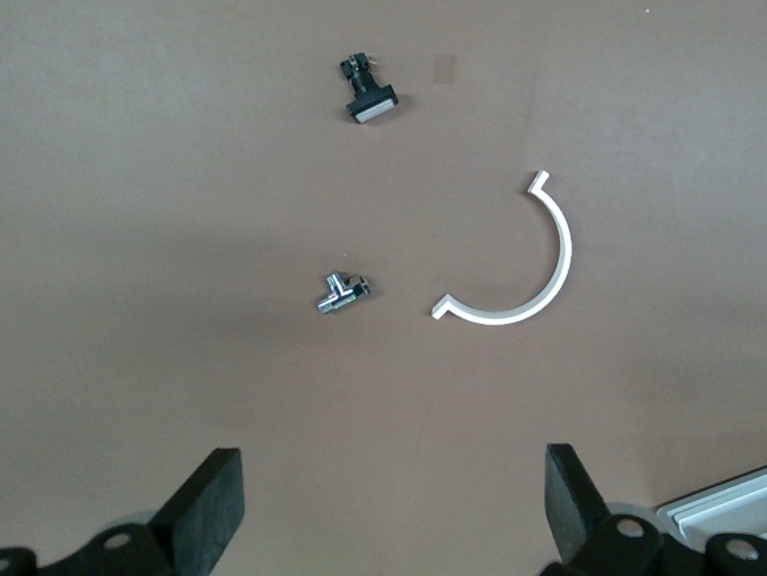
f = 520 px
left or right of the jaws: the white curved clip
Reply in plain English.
With the gripper as reference, the white curved clip sits to the right.
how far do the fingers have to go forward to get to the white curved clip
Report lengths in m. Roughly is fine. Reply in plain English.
The remaining forward travel before the fingers are even with the white curved clip is 0.39 metres.
